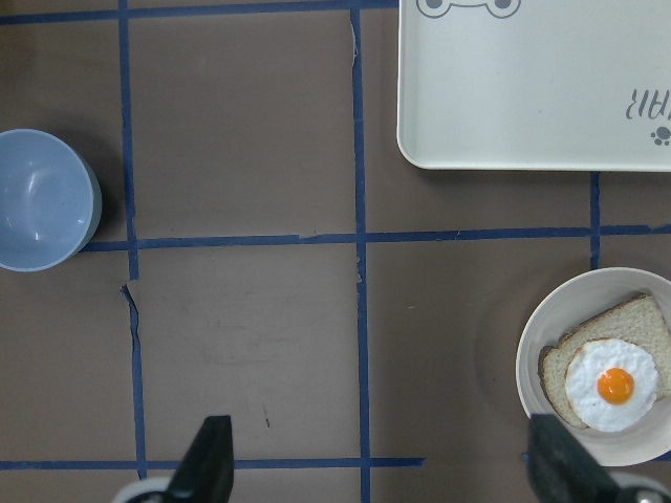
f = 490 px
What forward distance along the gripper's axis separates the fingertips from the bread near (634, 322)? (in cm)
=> 31.7 centimetres
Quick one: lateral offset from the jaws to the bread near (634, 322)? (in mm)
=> right by 282 millimetres
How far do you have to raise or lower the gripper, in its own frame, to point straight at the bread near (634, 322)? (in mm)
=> down by 45 millimetres
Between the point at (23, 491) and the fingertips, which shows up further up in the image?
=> the fingertips
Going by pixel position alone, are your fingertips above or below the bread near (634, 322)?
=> below
